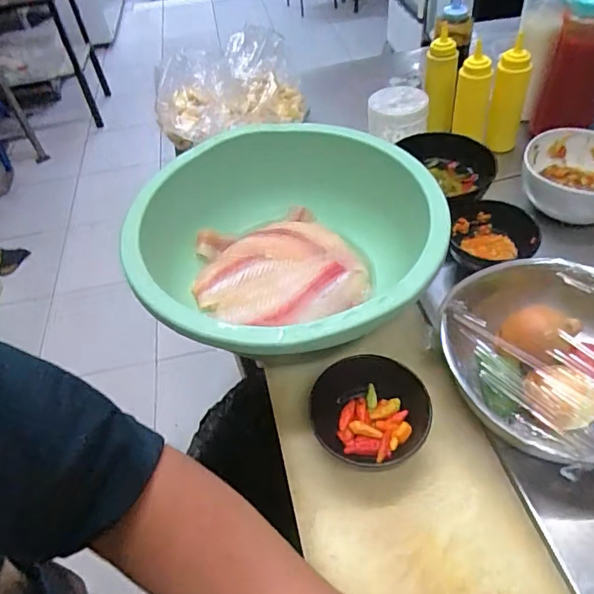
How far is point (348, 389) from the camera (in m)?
0.474
